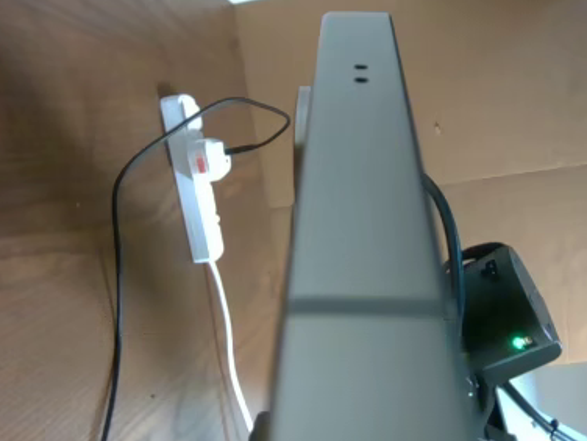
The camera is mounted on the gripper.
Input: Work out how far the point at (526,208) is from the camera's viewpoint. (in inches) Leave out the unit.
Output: 39
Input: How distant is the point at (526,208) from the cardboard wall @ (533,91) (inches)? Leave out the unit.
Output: 9
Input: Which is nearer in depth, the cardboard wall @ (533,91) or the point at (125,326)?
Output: point at (125,326)
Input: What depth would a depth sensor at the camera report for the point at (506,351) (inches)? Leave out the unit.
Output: 10
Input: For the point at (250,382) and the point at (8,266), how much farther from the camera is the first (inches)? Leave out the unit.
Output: 18
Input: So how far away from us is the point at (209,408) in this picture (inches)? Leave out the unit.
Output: 25
